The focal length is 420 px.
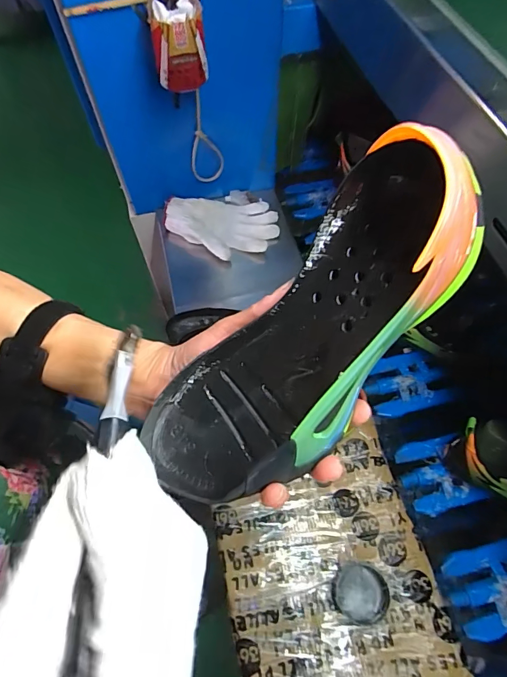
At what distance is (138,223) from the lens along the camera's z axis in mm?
803

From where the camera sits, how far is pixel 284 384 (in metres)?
0.254

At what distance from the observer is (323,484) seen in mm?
552

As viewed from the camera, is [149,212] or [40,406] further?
[149,212]

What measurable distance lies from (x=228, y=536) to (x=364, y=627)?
0.180m

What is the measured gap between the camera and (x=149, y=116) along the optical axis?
0.660 meters

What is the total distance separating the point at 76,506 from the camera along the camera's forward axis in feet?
0.558

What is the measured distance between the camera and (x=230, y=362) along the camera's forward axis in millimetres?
273

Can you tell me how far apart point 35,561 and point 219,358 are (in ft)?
0.480

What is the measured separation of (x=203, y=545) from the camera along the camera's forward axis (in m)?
0.205

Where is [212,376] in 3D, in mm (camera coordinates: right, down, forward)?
(-27, 25, 275)

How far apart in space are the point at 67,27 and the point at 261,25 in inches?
10.47

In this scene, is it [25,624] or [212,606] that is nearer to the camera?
[25,624]

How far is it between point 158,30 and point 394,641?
0.756 meters

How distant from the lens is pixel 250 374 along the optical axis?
26.8 cm

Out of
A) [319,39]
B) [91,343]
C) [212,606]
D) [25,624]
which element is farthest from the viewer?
[212,606]

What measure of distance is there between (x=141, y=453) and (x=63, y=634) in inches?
2.85

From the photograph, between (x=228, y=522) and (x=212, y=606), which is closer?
(x=228, y=522)

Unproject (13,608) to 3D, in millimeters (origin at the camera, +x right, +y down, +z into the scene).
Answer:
(-93, 104, 161)

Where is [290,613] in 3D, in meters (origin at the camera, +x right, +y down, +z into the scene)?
(0.043, 0.317, 0.484)

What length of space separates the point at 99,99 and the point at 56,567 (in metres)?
0.685

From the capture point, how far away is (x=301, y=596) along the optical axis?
493 mm

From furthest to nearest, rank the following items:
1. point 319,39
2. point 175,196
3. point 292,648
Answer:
point 175,196 > point 319,39 > point 292,648
